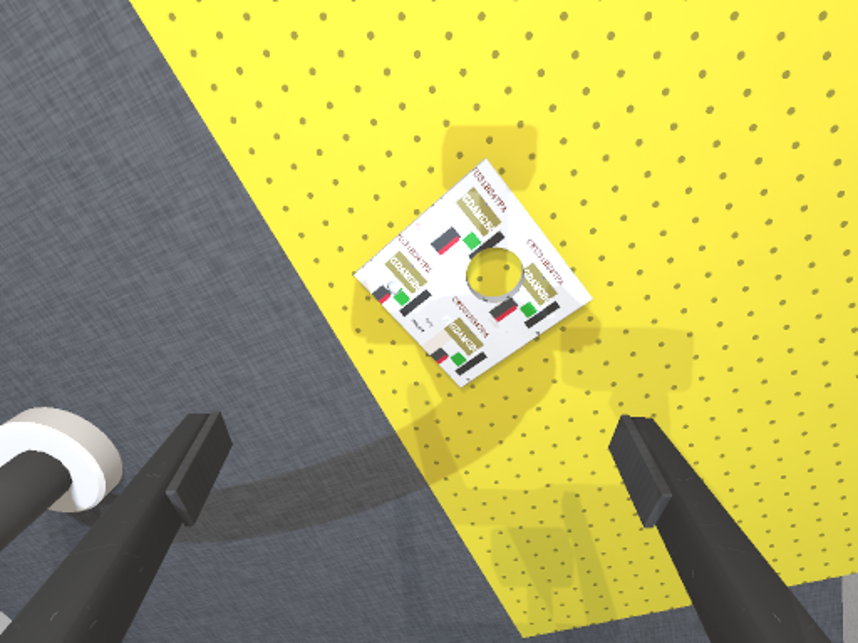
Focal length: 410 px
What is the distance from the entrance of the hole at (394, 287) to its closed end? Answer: About 0.4 centimeters
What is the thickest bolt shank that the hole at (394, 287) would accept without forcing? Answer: About 0.9 centimeters
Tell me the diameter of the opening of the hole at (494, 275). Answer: About 3.3 centimeters
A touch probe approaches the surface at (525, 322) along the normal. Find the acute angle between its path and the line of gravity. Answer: About 0 degrees
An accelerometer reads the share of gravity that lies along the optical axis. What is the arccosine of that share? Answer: About 24 degrees
